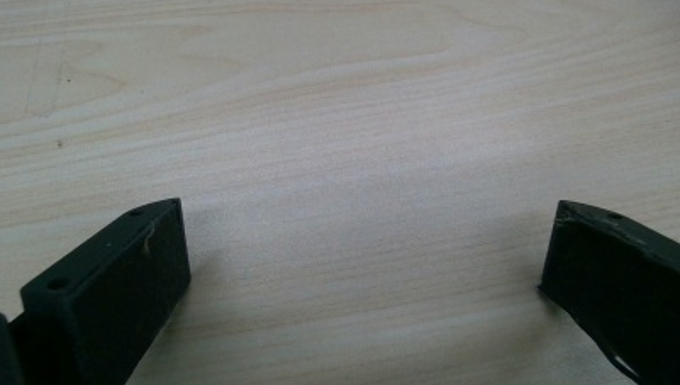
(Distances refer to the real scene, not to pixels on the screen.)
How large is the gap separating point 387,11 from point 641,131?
0.10m

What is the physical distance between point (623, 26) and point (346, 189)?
0.14m

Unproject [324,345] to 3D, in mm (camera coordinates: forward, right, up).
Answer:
(105, -4, -44)

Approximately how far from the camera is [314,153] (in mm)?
128

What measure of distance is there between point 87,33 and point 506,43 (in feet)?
0.55

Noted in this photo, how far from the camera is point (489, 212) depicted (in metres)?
0.12

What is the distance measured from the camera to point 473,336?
0.350 ft

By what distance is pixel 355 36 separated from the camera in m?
0.14

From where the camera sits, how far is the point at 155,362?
3.41 inches

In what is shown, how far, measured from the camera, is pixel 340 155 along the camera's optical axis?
0.13 metres

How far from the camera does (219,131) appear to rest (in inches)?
5.14

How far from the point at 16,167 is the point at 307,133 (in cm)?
10.2

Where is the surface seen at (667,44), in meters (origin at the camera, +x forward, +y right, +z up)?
(0.152, 0.133, 0.060)

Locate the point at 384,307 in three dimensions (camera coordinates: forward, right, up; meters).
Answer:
(0.109, 0.013, -0.034)

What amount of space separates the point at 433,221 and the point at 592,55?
0.10 m

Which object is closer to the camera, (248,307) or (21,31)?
(248,307)

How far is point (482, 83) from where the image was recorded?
14.2 centimetres

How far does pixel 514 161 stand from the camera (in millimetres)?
129

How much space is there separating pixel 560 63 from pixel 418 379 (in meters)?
0.13

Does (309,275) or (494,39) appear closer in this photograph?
(309,275)
